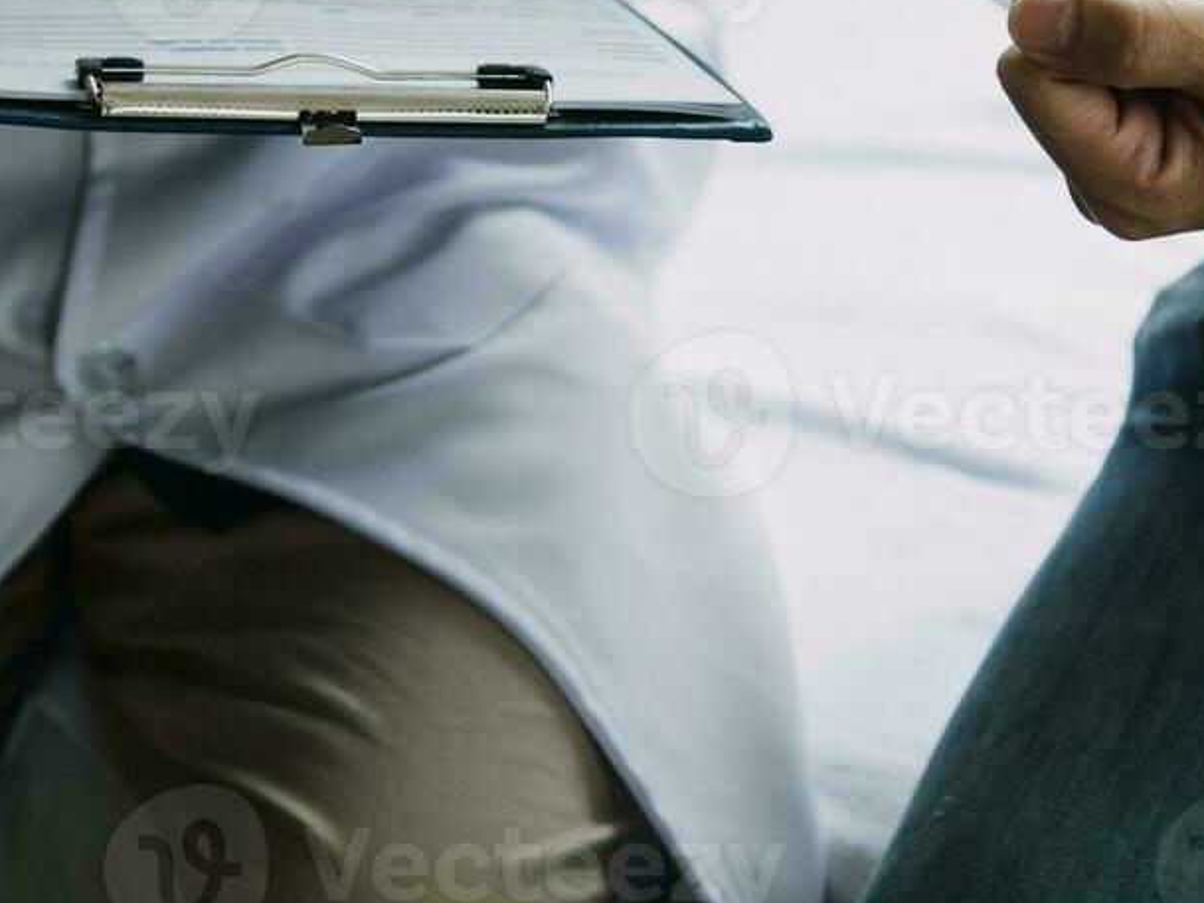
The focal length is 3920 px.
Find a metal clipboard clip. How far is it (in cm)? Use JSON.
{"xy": [321, 101], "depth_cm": 91.9}
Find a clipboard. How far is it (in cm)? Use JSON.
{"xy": [299, 97], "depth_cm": 91.9}
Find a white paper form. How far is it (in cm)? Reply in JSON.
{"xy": [261, 8], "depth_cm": 99.2}
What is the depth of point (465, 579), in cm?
103.6
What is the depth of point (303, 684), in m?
1.027
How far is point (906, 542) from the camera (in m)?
1.212
